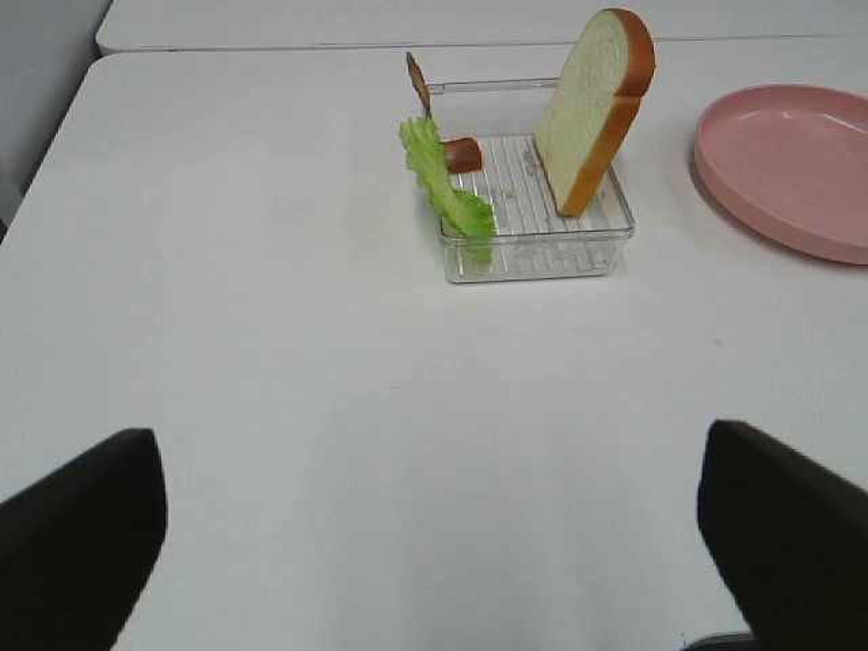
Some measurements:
Operator: Determine whether the bread slice or the lettuce is closer to the gripper's fingertip.
Robot: the lettuce
